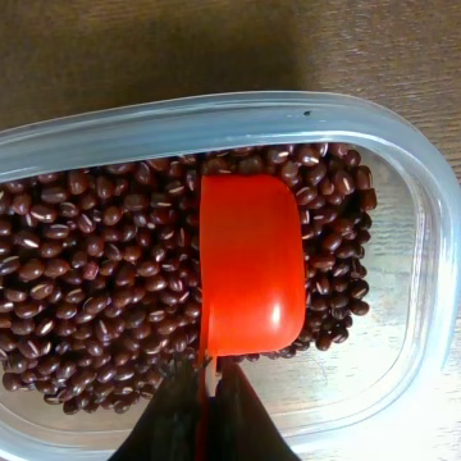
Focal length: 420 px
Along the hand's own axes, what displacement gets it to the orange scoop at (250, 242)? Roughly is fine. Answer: right: 1 cm, up: 2 cm, forward: 3 cm
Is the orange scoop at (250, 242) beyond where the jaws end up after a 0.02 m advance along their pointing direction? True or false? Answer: true
